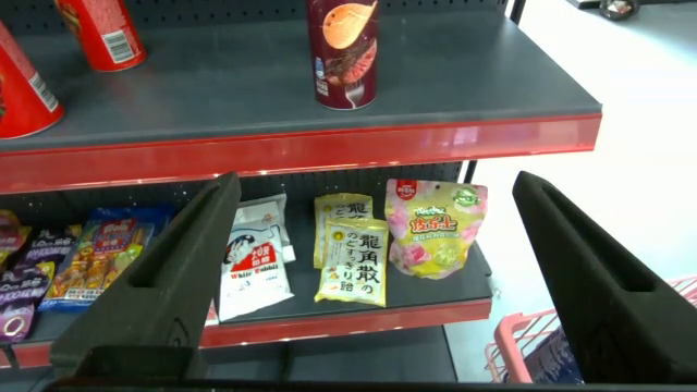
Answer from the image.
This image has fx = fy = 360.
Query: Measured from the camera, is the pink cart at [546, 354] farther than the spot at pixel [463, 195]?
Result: no
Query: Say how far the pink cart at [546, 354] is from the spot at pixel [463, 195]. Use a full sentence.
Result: The Euclidean distance from the pink cart at [546, 354] to the spot at pixel [463, 195] measures 27.2 cm.
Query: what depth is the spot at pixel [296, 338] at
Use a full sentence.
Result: The spot at pixel [296, 338] has a depth from the camera of 68.8 cm.
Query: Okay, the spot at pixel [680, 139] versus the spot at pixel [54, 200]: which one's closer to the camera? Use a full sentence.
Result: Of the spot at pixel [680, 139] and the spot at pixel [54, 200], the lower depth value goes to the spot at pixel [54, 200].
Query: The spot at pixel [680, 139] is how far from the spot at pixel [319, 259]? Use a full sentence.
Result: A string stretched from the spot at pixel [319, 259] to the spot at pixel [680, 139] would measure 205.2 cm.
